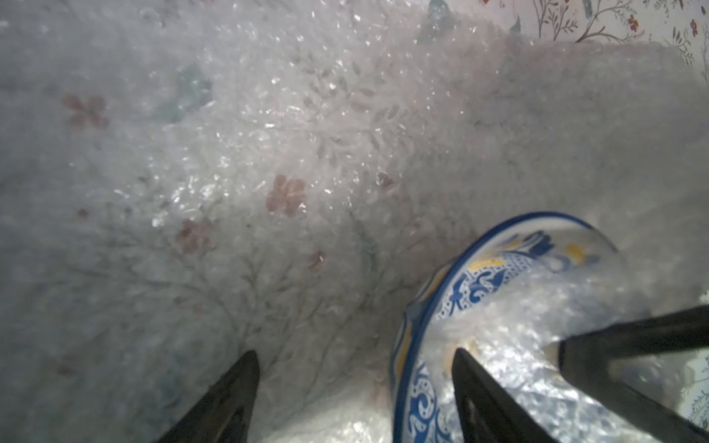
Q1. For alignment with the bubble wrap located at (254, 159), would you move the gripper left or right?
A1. left

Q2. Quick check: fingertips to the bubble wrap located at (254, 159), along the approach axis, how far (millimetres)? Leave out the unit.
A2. 38

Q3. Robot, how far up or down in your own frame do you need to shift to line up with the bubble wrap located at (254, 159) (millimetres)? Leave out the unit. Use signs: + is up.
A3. 64

